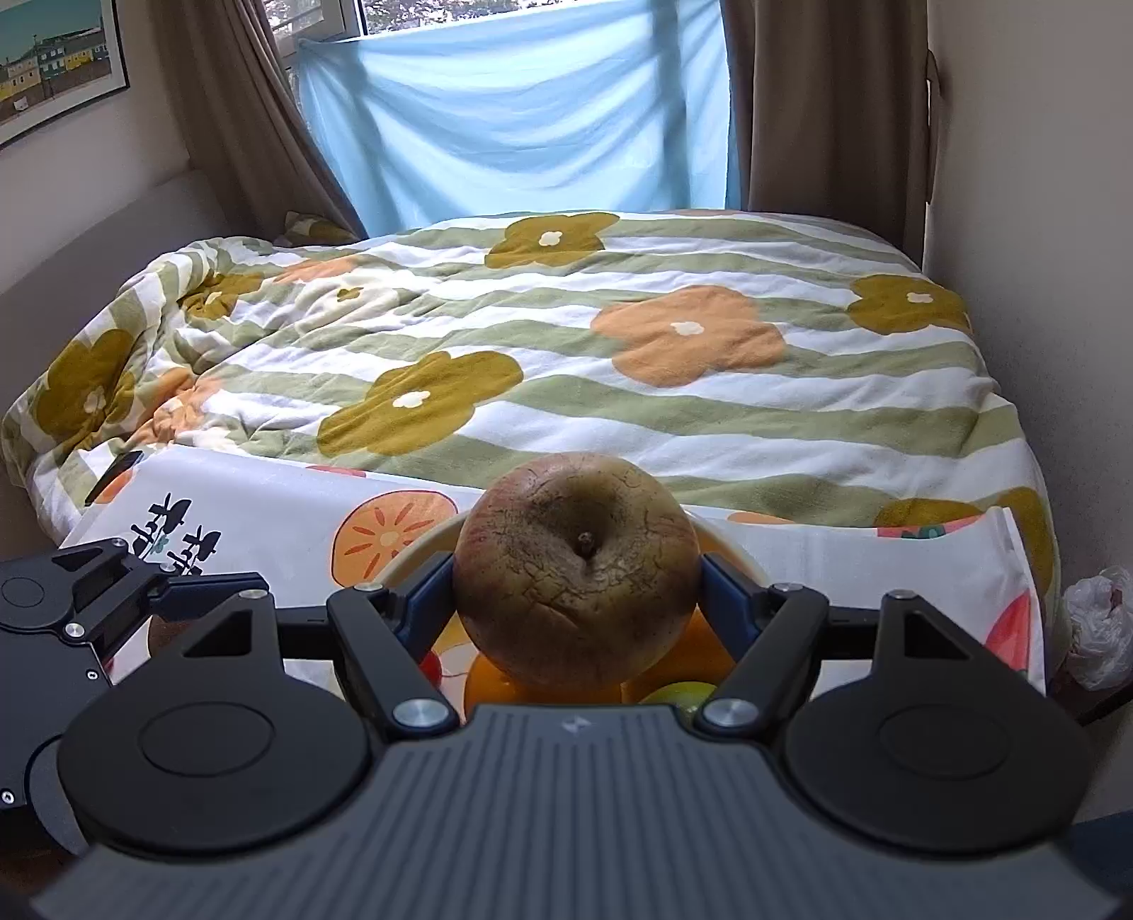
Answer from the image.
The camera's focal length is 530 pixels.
4.3 cm: is the large brownish apple @ (576, 576) wider than that? (Y/N)
=> Y.
how far apart the flowered striped quilt @ (777, 365) and the orange @ (486, 685)
Tell me briefly.
=> It's about 61.6 cm.
How far off is the orange @ (486, 685) from whoever took this picture? Tell me briefly.
=> The orange @ (486, 685) sits about 16.9 cm away.
